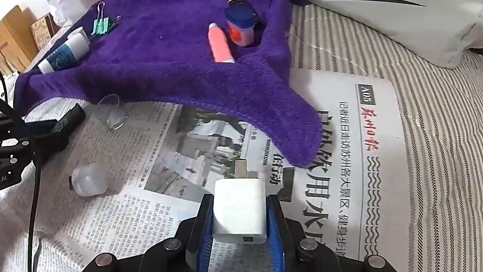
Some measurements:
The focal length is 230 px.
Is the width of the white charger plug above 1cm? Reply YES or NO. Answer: YES.
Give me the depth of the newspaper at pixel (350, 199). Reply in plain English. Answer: The distance between the camera and the newspaper at pixel (350, 199) comes out to 12.0cm.
